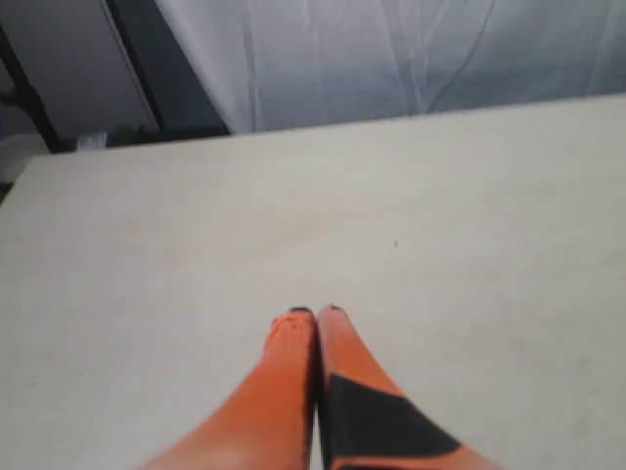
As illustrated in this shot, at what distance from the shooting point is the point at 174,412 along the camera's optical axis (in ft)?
1.316

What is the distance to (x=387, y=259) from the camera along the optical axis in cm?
49.2

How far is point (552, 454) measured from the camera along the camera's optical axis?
1.146ft

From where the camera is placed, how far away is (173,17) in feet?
2.066

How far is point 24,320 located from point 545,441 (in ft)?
1.567

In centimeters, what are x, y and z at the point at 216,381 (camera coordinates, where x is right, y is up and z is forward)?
(-8.2, -14.4, 41.6)

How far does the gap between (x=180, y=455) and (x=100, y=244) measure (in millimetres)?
537

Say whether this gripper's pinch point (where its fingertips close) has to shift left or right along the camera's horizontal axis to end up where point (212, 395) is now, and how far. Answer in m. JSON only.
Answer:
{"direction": "left", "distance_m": 0.085}

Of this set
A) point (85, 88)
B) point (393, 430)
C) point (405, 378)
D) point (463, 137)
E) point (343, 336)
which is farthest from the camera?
point (85, 88)

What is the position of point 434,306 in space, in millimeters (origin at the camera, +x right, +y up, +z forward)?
(114, -86, 447)

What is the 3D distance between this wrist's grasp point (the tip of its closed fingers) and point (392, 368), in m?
0.312

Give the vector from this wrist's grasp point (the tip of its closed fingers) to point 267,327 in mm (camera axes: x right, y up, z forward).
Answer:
(-43, -74, 329)

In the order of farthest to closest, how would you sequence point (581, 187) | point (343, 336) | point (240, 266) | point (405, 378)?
point (581, 187) > point (240, 266) > point (405, 378) > point (343, 336)

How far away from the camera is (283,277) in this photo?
48.9 cm

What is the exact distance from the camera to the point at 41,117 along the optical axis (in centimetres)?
71.3

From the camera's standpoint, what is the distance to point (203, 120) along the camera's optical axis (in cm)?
109.3

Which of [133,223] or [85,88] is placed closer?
[133,223]

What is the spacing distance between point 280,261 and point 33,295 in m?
0.259

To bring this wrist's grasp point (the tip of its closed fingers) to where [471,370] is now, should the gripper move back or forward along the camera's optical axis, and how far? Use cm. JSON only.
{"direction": "forward", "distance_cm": 28.0}

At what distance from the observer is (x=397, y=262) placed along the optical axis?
487mm

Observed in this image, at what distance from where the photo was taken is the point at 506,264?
47.2 centimetres

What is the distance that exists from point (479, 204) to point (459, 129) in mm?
142

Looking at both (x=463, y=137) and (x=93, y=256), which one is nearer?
(x=93, y=256)

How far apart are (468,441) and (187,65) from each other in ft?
1.936

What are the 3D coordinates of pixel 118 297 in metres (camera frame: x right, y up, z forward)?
(-0.196, -0.085, 0.493)

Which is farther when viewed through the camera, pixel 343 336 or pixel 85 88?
pixel 85 88

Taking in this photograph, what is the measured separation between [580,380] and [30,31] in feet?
3.352
